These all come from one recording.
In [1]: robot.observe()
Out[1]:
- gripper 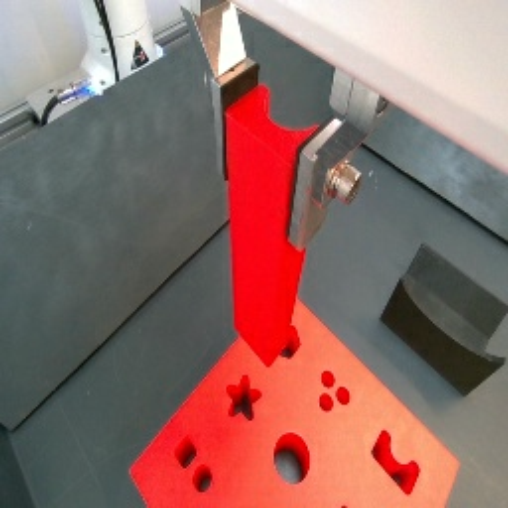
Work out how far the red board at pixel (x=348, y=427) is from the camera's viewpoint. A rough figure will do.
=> about 31 centimetres
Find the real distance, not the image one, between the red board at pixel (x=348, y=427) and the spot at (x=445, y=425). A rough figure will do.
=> about 14 centimetres
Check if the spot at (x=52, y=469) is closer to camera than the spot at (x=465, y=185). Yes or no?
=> yes
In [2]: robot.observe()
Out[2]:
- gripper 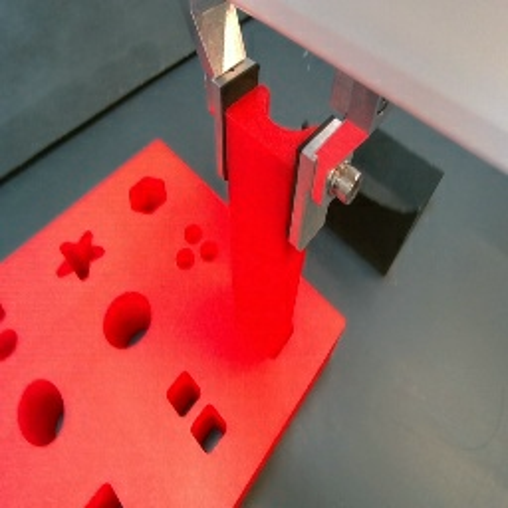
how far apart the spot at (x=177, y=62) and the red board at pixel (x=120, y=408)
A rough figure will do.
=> about 39 centimetres
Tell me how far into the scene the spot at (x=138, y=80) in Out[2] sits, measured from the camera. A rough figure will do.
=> about 43 centimetres
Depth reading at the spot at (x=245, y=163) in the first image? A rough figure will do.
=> about 13 centimetres
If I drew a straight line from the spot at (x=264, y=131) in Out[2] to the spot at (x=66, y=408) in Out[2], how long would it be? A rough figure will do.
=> about 19 centimetres
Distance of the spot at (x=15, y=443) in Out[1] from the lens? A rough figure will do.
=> about 35 centimetres
